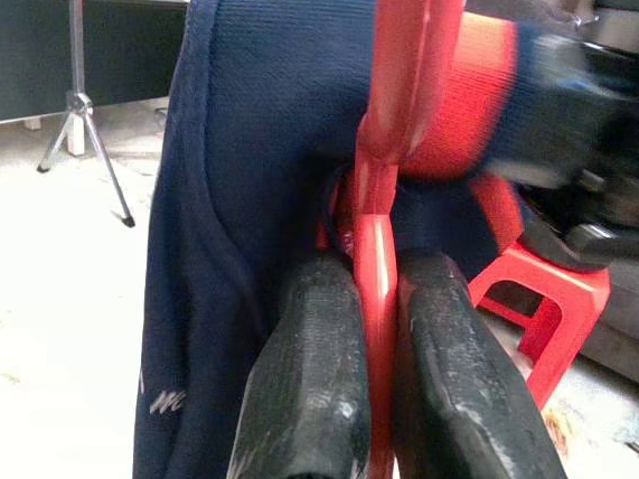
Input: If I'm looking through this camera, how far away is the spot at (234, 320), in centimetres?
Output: Its depth is about 12.8cm.
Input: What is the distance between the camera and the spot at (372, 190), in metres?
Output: Roughly 0.083m.
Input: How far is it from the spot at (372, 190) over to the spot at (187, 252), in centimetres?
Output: ~6.3cm
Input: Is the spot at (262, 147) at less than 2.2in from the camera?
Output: No
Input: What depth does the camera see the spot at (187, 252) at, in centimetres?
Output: Its depth is about 12.4cm.
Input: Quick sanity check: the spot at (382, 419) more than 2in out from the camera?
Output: Yes
